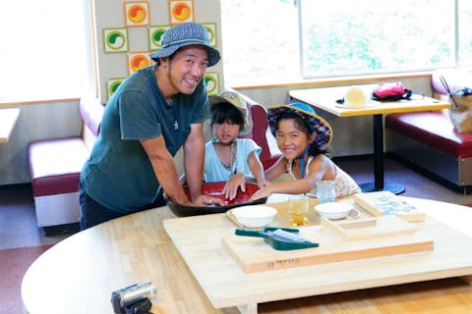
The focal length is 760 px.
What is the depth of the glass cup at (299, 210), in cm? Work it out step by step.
Endpoints: (298, 194), (299, 226)
Physical size: about 10.7 cm
Size in pixels = sqrt((299 - 298)^2 + (226 - 194)^2) = 32 px
Depth = focal length * physical size / size in pixels = 760 * 10.7 / 32 = 254.1 cm
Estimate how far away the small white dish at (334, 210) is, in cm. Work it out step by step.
Endpoints: (315, 210), (354, 207)
Physical size: about 12.6 cm
Size in pixels = sqrt((354 - 315)^2 + (210 - 207)^2) = 39 px
Depth = focal length * physical size / size in pixels = 760 * 12.6 / 39 = 245.5 cm
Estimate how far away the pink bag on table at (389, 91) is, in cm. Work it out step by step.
Endpoints: (371, 94), (412, 91)
Physical size: about 32.0 cm
Size in pixels = sqrt((412 - 371)^2 + (94 - 91)^2) = 41 px
Depth = focal length * physical size / size in pixels = 760 * 32.0 / 41 = 593.2 cm
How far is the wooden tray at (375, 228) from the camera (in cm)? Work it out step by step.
Endpoints: (330, 229), (416, 226)
Physical size: about 26.2 cm
Size in pixels = sqrt((416 - 330)^2 + (229 - 226)^2) = 86 px
Depth = focal length * physical size / size in pixels = 760 * 26.2 / 86 = 231.5 cm
